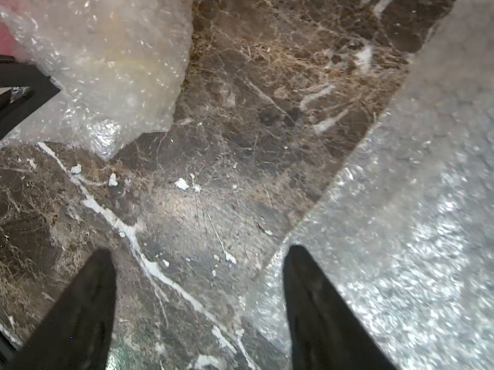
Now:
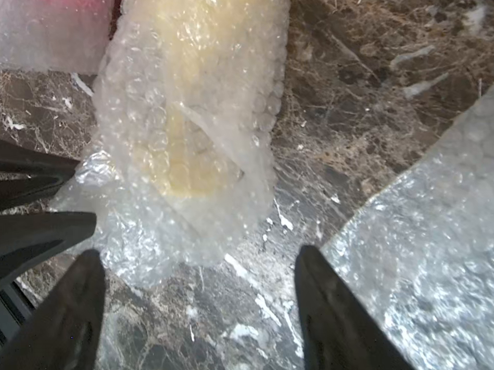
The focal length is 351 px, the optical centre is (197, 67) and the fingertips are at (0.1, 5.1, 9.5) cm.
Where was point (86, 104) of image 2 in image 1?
[48, 163]
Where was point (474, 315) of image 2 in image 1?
[386, 329]
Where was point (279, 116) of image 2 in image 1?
[214, 160]
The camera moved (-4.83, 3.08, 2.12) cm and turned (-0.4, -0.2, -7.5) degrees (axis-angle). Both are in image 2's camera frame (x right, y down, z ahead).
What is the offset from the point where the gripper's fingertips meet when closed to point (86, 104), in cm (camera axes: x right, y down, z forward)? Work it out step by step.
Match in image 1: (48, 163)
Lens distortion: small
Corrected for the turn = (48, 163) rotated by (0.4, 0.2, 7.5) degrees = (39, 140)
Shift in x = 39 - 86 = -47 px
Pixels from centre = 39 - 197 = -158 px
Depth = (focal length · move right - pixels from centre · move ahead) / shift = (351 · (-4.83) - (-158) · 2.12) / (-47) = (-1695.33 - (-334.96)) / (-47) = -1360.37 / (-47) = 28.9 cm
Right of the camera ≈ -9.1 cm
Down from the camera ≈ 2.9 cm
Offset = (right, down, depth) - fingertips = (-9.1, 2.9, 28.9) - (0.1, 5.1, 9.5) = (-9.2, -2.2, 19.4) cm
Between the fingers? no
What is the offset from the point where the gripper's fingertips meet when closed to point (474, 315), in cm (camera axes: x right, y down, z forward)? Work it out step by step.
Match in image 1: (386, 329)
Lens distortion: small
Corrected for the turn = (386, 329) rotated by (0.4, 0.2, 7.5) degrees = (351, 348)
Shift in x = 351 - 474 = -123 px
Pixels from centre = 351 - 197 = 154 px
Depth = (focal length · move right - pixels from centre · move ahead) / shift = (351 · (-4.83) - 154 · 2.12) / (-123) = (-1695.33 - 326.48) / (-123) = -2021.81 / (-123) = 16.4 cm
Right of the camera ≈ 13.0 cm
Down from the camera ≈ 10.9 cm
Offset = (right, down, depth) - fingertips = (13.0, 10.9, 16.4) - (0.1, 5.1, 9.5) = (12.9, 5.8, 6.9) cm
Between the fingers? no
